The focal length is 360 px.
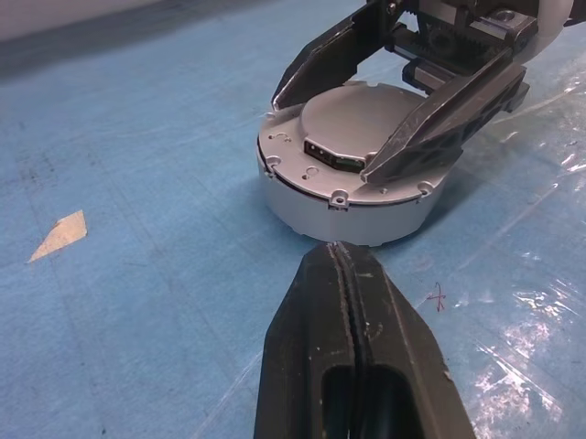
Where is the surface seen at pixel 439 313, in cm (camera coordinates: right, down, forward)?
(5.8, 3.6, 14.1)

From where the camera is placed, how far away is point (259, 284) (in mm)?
158

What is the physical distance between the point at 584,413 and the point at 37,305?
0.215m

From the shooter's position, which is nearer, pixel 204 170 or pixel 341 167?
pixel 341 167

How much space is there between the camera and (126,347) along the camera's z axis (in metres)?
0.142

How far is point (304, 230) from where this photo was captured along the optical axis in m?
0.162

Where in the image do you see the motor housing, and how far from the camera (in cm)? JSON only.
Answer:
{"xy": [349, 215], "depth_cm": 14.6}

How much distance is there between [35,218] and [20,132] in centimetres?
12.8

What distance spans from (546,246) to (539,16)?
9.8cm

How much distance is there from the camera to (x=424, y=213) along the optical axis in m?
0.156

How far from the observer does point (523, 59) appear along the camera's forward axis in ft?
0.512

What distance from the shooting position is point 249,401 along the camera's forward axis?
0.407ft

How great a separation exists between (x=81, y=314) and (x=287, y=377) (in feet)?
0.430

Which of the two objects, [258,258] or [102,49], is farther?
[102,49]

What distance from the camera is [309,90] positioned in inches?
6.76

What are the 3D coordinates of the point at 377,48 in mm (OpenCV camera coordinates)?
(44, -90, 185)

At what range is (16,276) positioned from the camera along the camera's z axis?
17.6 cm

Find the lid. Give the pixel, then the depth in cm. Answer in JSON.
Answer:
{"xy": [356, 123], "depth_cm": 15.8}

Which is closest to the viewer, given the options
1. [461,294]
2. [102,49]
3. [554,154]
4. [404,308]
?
[404,308]
